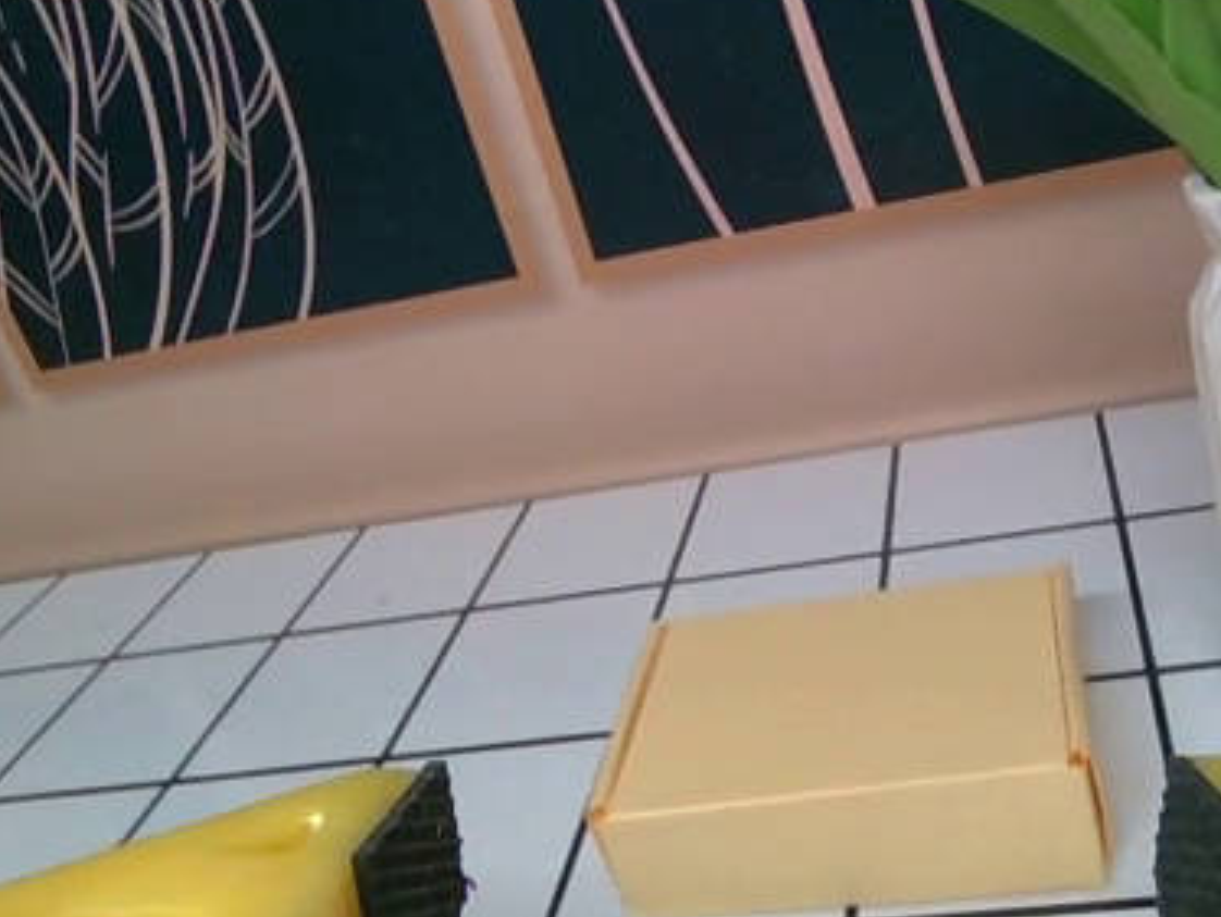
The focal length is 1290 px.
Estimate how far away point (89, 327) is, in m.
0.734
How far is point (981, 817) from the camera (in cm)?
36.8
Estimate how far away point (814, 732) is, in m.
0.400
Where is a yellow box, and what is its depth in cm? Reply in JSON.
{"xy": [863, 745], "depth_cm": 38.8}
